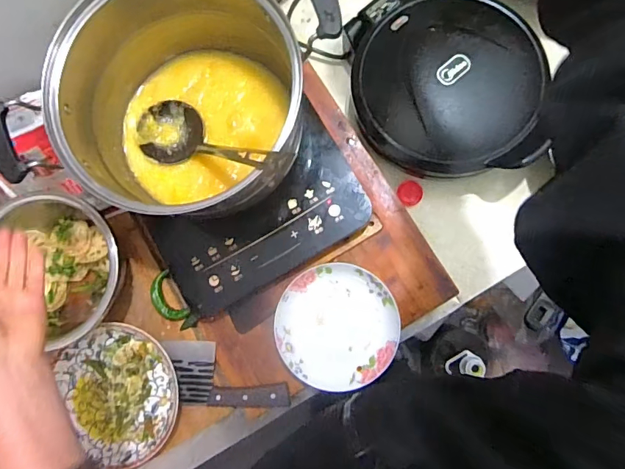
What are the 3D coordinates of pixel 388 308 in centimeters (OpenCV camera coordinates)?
(10.9, 10.6, 63.8)

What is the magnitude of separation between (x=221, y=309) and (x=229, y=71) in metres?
0.35

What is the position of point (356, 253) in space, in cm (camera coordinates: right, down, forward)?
(6.7, 2.9, 67.3)

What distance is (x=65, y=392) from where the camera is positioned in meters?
0.67

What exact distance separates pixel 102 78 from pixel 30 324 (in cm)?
32.5

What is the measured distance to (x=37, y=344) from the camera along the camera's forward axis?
0.41m

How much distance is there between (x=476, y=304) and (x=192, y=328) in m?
1.00

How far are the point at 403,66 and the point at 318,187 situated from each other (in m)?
0.21

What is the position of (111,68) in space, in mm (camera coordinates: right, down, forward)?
(-264, -217, 585)

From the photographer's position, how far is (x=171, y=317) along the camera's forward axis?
0.67 m

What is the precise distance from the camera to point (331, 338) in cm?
65.3

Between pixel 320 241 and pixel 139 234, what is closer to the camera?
pixel 320 241

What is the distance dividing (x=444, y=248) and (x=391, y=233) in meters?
0.10

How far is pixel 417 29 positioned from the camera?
0.65 metres

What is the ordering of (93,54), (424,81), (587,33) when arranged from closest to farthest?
1. (587,33)
2. (93,54)
3. (424,81)

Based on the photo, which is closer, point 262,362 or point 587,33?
point 587,33

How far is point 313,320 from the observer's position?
0.66 meters

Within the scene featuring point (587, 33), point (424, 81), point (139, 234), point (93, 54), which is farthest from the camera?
point (139, 234)

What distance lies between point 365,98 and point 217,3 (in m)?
0.24

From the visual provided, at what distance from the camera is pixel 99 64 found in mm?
561

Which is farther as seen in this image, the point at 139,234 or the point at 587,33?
the point at 139,234

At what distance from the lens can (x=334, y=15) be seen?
0.45 m

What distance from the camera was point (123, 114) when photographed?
25.22 inches
